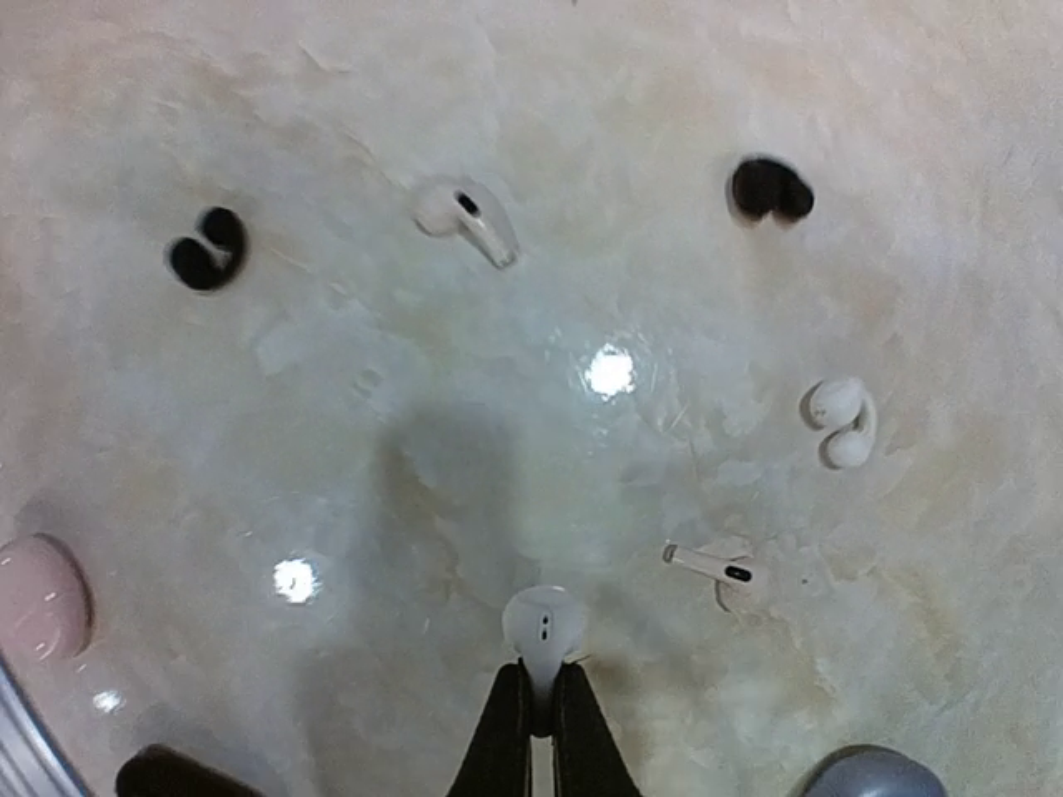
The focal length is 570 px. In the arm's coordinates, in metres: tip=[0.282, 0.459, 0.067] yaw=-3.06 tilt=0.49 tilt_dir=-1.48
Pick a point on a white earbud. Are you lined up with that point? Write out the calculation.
White earbud: pixel (543, 623)
Going straight down, the gripper lands at: (541, 687)
Offset right in the image ≈ 0.001 m
Offset up in the image ≈ 0.014 m
Image right, in the arm's axes = (cos(yaw), sin(yaw)) = (cos(-3.06), sin(-3.06)) = (-0.997, -0.082)
Image up, in the arm's axes = (-sin(yaw), cos(yaw)) = (0.082, -0.997)
Move = offset right * image right + offset up * image up = 0.001 * (-0.997, -0.082) + 0.014 * (0.082, -0.997) = (0.000, -0.014) m
Goal = tip + move = (0.282, 0.459) + (0.000, -0.014) = (0.282, 0.445) m
Length of the move = sqrt(0.000^2 + (-0.014)^2) = 0.014 m
Lined up (within 0.02 m)? 0.014 < 0.02, so yes
